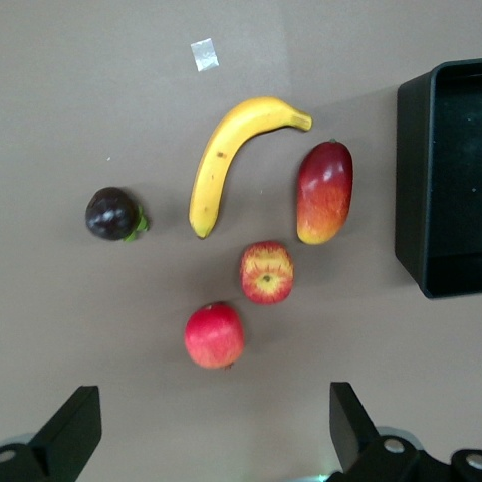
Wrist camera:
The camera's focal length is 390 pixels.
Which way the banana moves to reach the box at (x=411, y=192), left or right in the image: right.
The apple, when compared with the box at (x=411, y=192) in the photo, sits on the left.
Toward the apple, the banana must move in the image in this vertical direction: down.
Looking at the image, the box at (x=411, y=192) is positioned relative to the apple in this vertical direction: up.
